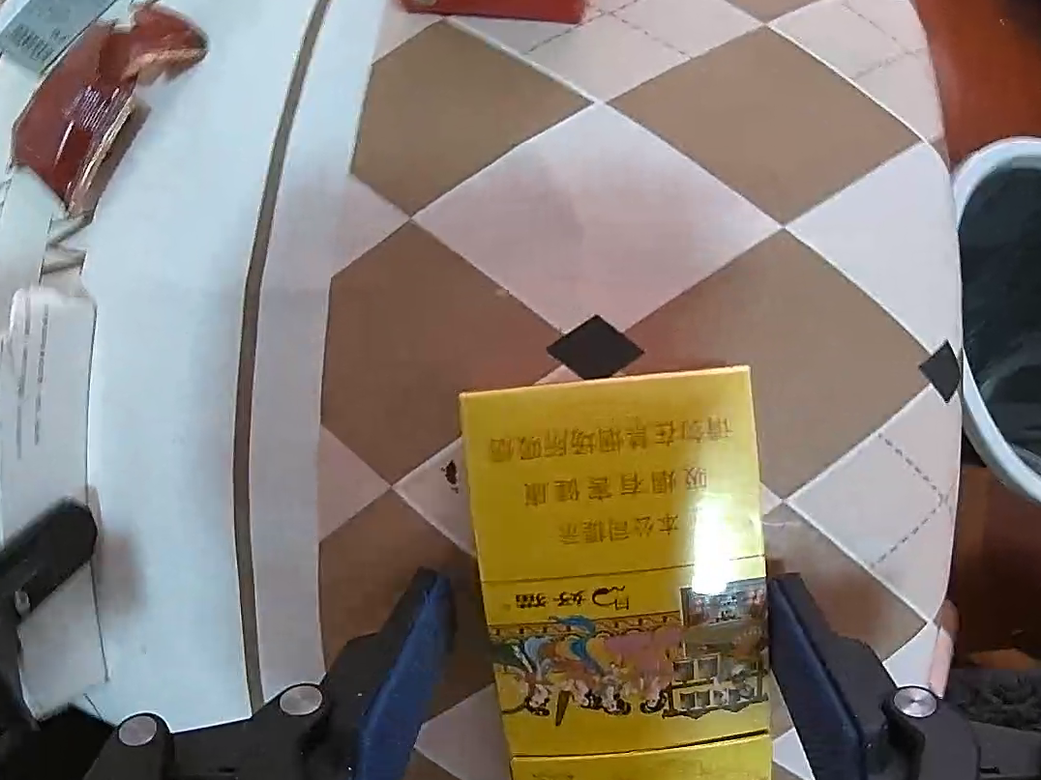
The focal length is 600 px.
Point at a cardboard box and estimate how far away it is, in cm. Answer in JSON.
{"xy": [611, 494], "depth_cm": 10.3}
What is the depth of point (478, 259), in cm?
10.7
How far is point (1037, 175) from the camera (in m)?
0.294
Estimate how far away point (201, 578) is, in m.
0.106
